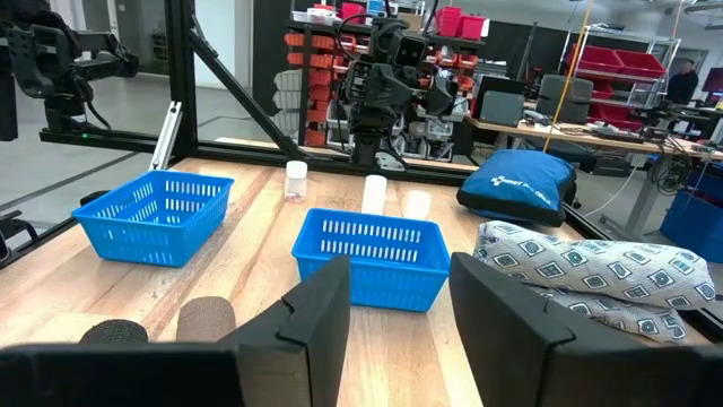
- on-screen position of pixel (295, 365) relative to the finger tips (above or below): below
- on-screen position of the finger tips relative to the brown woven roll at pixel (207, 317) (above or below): above
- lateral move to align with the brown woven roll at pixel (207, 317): 131mm to the left
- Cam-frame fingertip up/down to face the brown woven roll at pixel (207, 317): down
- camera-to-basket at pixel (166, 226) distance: 352mm
